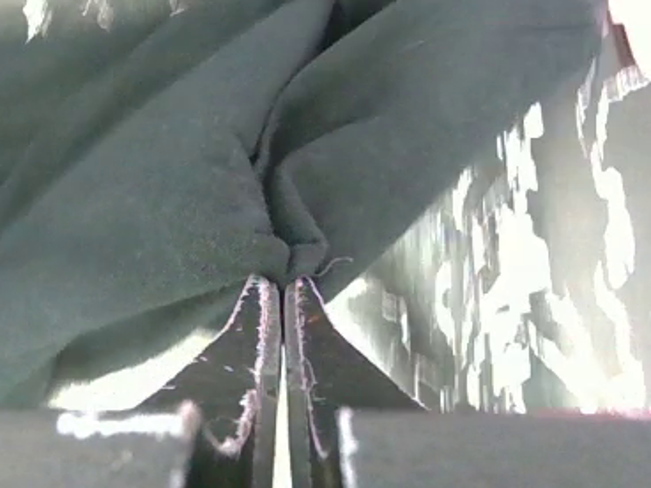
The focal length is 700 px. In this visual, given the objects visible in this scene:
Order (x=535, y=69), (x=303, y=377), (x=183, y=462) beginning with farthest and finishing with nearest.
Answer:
(x=535, y=69) > (x=303, y=377) > (x=183, y=462)

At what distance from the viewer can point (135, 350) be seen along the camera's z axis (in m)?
0.33

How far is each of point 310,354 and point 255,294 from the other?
0.03 meters

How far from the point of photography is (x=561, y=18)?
13.84 inches

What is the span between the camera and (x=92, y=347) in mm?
327

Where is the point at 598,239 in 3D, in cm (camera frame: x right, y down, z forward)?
(14.9, -0.3, 38.7)

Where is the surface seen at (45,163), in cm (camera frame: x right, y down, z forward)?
(-15.0, -4.3, 36.0)

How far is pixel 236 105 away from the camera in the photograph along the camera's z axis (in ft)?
0.97

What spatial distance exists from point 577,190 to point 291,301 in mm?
294

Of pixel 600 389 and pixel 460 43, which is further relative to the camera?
pixel 600 389

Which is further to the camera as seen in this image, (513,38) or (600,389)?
(600,389)

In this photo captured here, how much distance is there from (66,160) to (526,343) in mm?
271

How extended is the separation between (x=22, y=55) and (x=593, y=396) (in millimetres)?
371

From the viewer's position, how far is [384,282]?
0.39 meters

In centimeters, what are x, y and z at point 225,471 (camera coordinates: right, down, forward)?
(-0.7, 1.5, 4.6)

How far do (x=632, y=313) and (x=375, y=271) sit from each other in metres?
0.14

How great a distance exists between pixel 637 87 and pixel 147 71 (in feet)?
0.85

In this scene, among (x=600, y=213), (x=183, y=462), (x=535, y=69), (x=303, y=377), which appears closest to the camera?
(x=183, y=462)

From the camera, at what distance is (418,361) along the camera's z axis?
39.9 centimetres

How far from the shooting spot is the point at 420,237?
0.39m

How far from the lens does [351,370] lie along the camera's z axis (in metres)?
0.10

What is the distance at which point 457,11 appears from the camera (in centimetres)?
33.4

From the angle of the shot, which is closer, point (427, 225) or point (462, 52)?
point (462, 52)
